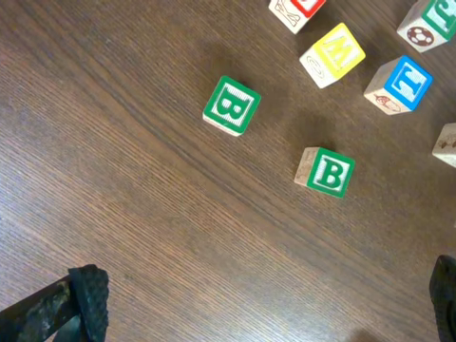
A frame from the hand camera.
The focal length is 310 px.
A gripper closing on the green cube near <235, 100> needs an opening of about 3 cm.
The green cube near <235, 100> appears at a camera distance of 21 cm.
